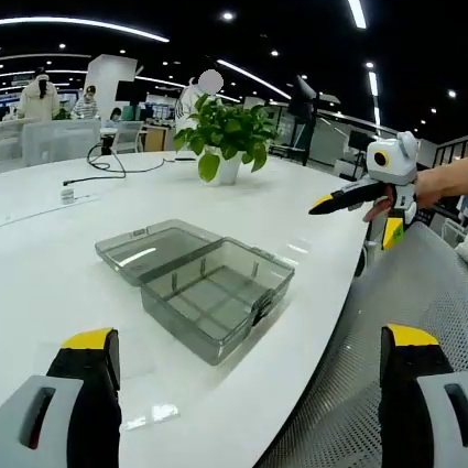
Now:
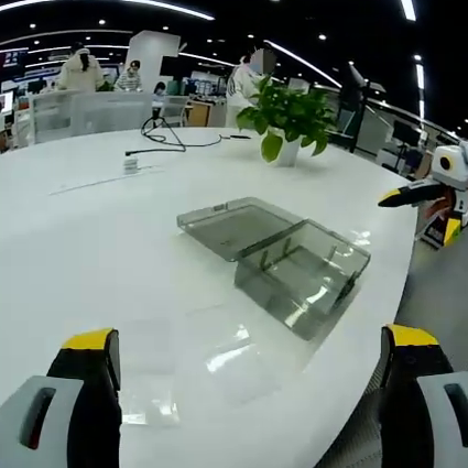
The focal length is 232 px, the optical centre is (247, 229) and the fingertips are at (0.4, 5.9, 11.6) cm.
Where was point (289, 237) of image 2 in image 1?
[203, 257]
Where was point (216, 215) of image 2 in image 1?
[135, 240]
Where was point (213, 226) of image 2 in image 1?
[130, 251]
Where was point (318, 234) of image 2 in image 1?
[239, 251]
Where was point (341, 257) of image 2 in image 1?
[265, 273]
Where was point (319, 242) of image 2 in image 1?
[241, 260]
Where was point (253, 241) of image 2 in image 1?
[158, 265]
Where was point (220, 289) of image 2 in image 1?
[130, 315]
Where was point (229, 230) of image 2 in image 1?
[144, 255]
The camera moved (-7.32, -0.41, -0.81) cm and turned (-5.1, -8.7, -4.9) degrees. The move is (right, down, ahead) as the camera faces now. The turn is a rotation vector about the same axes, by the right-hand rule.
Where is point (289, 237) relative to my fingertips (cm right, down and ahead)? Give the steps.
In image 1: (203, 257)
Lens distortion: small
Corrected for the turn = (203, 257) rotated by (5.1, 8.7, 4.9) degrees = (238, 234)
Shift in x = 238 - 289 = -51 px
Pixels from centre = 238 - 247 = -9 px
Depth = (focal length * move right - pixels from centre * move ahead) / shift = (232 * (-7.32) - (-9) * (-0.81)) / (-51) = (-1698.24 - 7.29) / (-51) = -1705.53 / (-51) = 33.4 cm
Right of the camera = (x - centre x) * depth / focal length = (289 - 247) * 33.4 / 232 = 6.0 cm
Down from the camera = (y - centre y) * depth / focal length = (237 - 229) * 33.4 / 232 = 1.2 cm
From the fingertips = (right, down, depth) - fingertips = (6.0, 1.2, 33.4) - (0.4, 5.9, 11.6) = (5.6, -4.7, 21.8) cm
Between the fingers? no
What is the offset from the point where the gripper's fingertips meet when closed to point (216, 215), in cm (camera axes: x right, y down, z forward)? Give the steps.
In image 1: (135, 240)
Lens distortion: too large to triangulate
Depth ~ 35.9 cm
Right of the camera = (x - centre x) * depth / focal length = (216 - 247) * 35.9 / 232 = -4.8 cm
Down from the camera = (y - centre y) * depth / focal length = (215 - 229) * 35.9 / 232 = -2.2 cm
From the fingertips = (right, down, depth) - fingertips = (-4.8, -2.2, 35.9) - (0.4, 5.9, 11.6) = (-5.2, -8.1, 24.3) cm
Between the fingers? no
